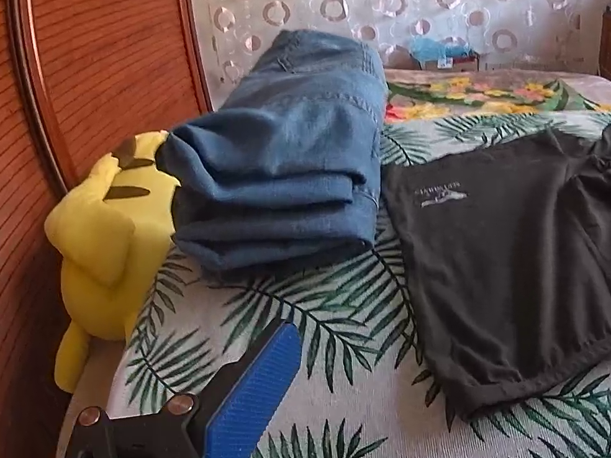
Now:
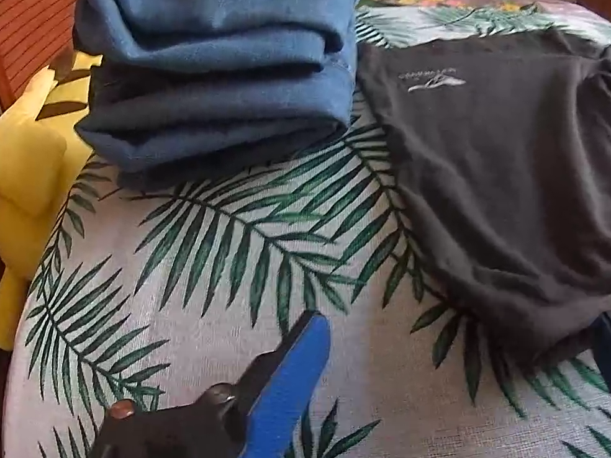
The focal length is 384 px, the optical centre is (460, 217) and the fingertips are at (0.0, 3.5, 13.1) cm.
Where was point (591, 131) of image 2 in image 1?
[563, 228]
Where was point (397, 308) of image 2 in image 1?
[405, 368]
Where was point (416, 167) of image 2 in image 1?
[419, 273]
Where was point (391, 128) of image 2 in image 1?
[405, 241]
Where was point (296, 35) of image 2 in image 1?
[331, 179]
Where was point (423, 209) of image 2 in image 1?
[422, 304]
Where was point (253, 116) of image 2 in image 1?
[304, 237]
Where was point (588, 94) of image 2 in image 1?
[567, 195]
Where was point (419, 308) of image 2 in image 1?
[419, 369]
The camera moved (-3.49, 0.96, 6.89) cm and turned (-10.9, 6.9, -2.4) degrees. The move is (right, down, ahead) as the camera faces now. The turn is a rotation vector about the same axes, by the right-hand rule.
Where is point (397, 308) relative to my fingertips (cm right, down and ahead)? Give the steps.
Same point in image 1: (405, 368)
Lens distortion: too large to triangulate
Estimated depth: about 13.6 cm
Right of the camera = (x - centre x) * depth / focal length = (397 - 460) * 13.6 / 384 = -2.2 cm
Down from the camera = (y - centre y) * depth / focal length = (308 - 217) * 13.6 / 384 = 3.2 cm
Offset = (right, down, depth) - fingertips = (-2.2, 3.2, 13.6) - (0.0, 3.5, 13.1) = (-2.2, -0.3, 0.5) cm
Between the fingers? maybe
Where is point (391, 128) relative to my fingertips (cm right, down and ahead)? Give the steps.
Same point in image 1: (405, 241)
Lens distortion: small
With the camera's turn undone = (405, 241) rotated by (10.9, -6.9, 2.4) degrees = (357, 164)
Shift in y = 164 - 128 = 36 px
Pixels from centre = 164 - 217 = -53 px
Depth = (focal length * move down - pixels from centre * move ahead) / shift = (384 * 0.96 - (-53) * 6.89) / 36 = (368.64 - (-365.17)) / 36 = 733.81 / 36 = 20.4 cm
Right of the camera: about -3.8 cm
Down from the camera: about -4.9 cm
Offset = (right, down, depth) - fingertips = (-3.8, -4.9, 20.4) - (0.0, 3.5, 13.1) = (-3.8, -8.4, 7.3) cm
Between the fingers? no
